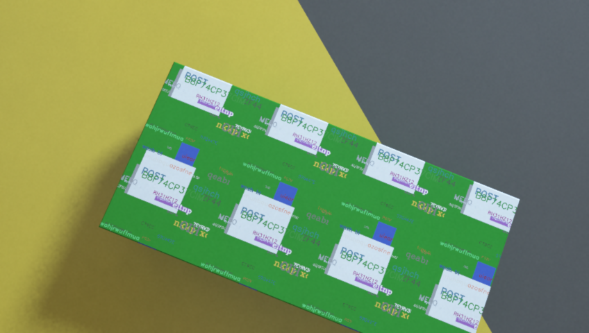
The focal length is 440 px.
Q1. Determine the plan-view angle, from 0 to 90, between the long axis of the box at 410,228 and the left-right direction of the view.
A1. 22 deg

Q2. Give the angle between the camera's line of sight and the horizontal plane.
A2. 83 deg

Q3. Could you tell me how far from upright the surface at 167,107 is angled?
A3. 90 deg

